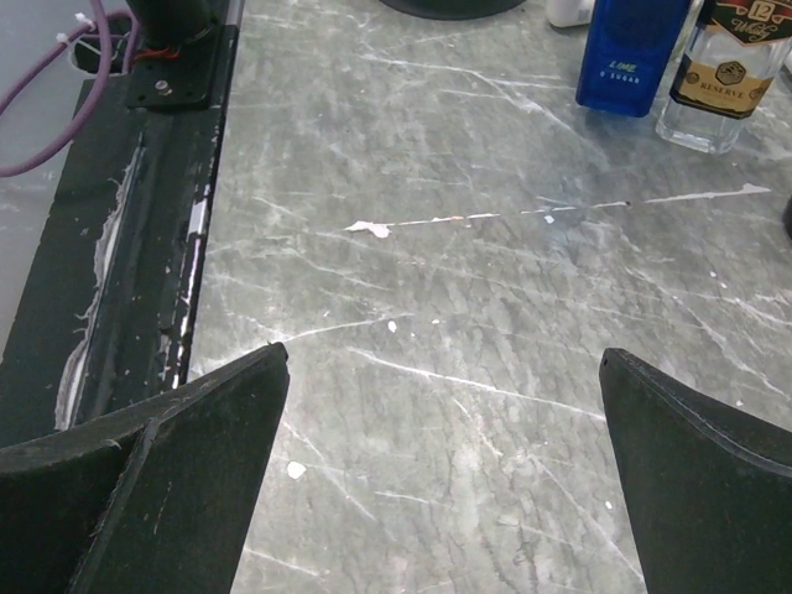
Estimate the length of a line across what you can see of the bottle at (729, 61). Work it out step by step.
Real size ≈ 6.4 cm
Endpoints: (692, 39), (769, 86)
Size in the image = sqrt((769 - 692)^2 + (86 - 39)^2) = 90 px
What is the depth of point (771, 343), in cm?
35.3
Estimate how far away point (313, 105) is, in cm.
46.6
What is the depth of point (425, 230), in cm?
39.8
